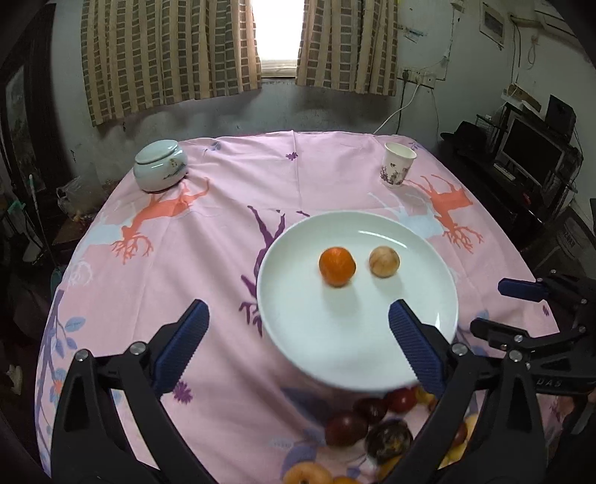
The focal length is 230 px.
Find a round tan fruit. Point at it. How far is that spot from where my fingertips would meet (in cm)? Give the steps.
Where the fingertips would meet: at (297, 295), depth ~ 13.1 cm
Round tan fruit: at (384, 261), depth ~ 27.9 cm
Forward = object depth - fingertip depth = 27.9 - 13.1 = 14.8 cm
Right of the fingertips ~ 11.2 cm
Down from the fingertips ~ -0.2 cm
Total distance = sqrt(forward**2 + right**2 + down**2) = sqrt(14.8**2 + 11.2**2 + (-0.2)**2) = 18.6 cm
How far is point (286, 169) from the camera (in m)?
0.488
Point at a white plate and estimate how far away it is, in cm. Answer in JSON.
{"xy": [308, 335], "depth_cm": 23.8}
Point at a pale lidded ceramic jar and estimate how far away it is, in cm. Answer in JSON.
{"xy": [160, 164], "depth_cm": 40.4}
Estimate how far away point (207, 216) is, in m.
0.376
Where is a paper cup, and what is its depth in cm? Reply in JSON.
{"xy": [396, 164], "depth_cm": 41.6}
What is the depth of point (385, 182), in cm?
45.9
